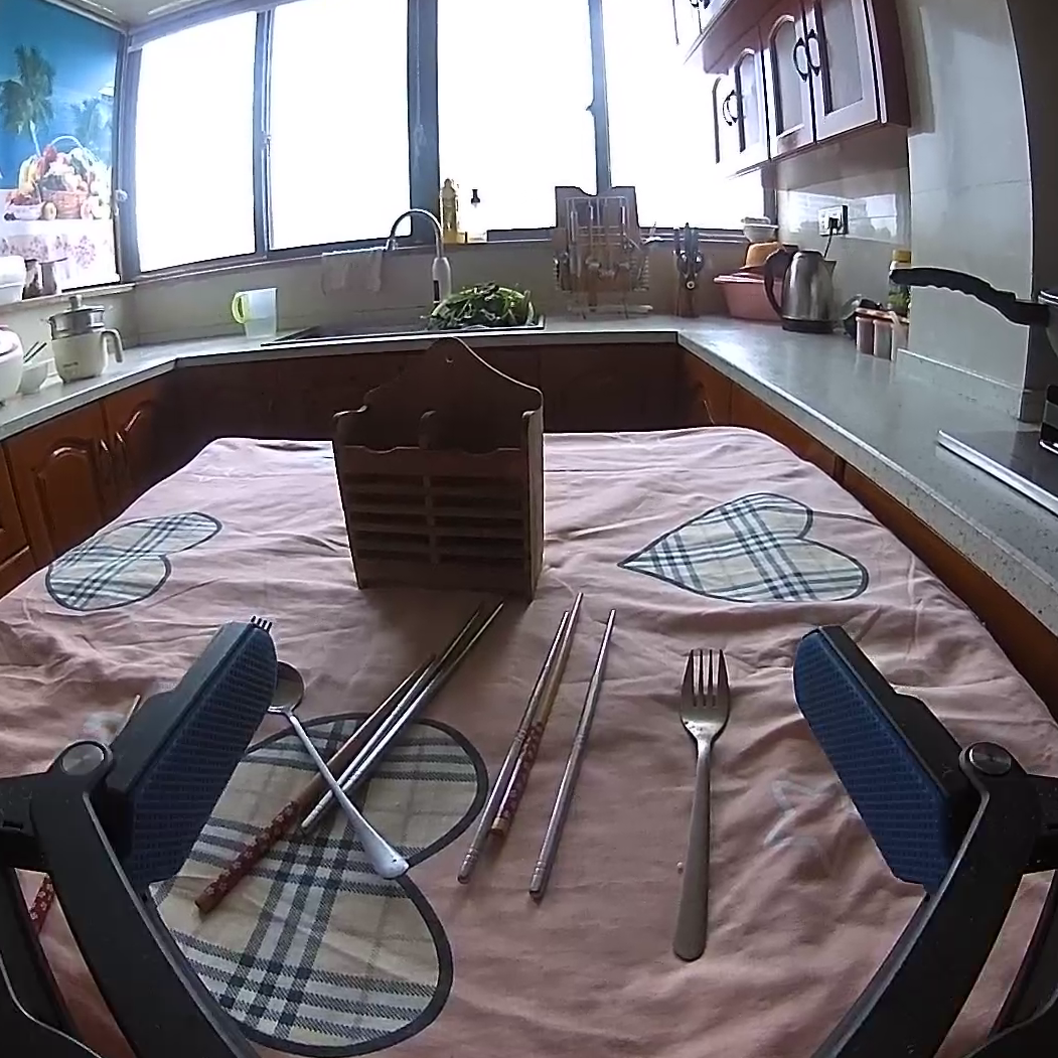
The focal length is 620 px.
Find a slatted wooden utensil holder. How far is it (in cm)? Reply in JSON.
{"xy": [442, 502], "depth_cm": 43.7}
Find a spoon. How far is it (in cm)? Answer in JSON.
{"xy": [375, 846], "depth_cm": 22.6}
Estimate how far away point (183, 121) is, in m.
2.041
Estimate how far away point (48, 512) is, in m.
1.050
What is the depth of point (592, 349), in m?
1.558
